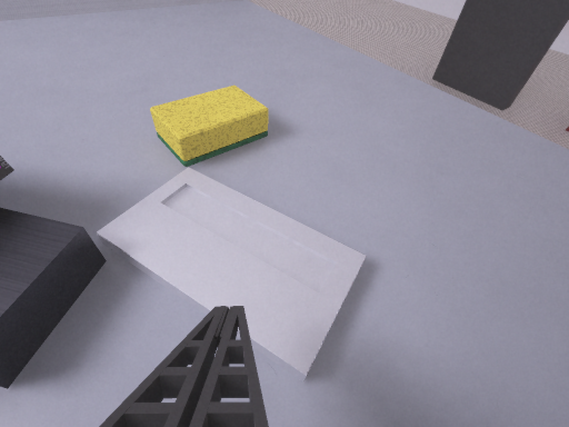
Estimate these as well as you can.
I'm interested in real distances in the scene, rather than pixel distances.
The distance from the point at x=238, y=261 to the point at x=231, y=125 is 144 mm.
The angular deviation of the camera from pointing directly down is 43°.
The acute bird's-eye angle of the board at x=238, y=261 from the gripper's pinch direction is 31°.
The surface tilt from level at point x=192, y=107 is 0°.
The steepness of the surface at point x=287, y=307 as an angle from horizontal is 0°.
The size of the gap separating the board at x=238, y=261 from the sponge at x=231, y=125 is 16 mm.
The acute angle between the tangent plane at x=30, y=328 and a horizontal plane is 90°.
